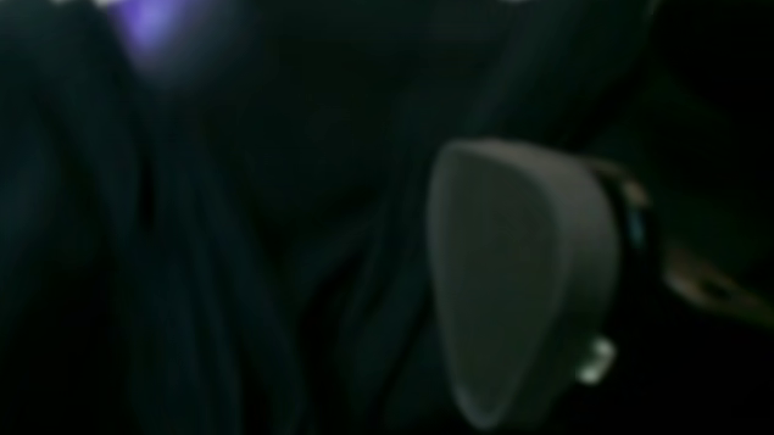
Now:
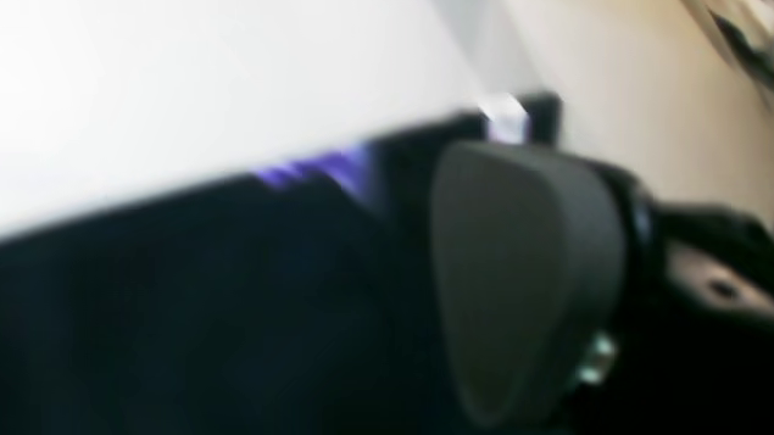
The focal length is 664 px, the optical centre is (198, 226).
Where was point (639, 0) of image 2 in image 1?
out of view
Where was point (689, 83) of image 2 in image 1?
out of view
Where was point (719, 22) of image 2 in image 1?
out of view
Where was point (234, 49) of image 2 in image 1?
out of view
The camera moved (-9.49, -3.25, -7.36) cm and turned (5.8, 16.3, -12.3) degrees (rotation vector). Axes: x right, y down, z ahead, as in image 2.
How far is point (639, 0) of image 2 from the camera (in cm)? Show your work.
Match in image 1: out of view, so can't triangulate
Depth by eye ≈ 65.9 cm
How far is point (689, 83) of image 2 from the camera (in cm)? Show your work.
Match in image 1: out of view, so can't triangulate
Depth by eye ≈ 63.0 cm
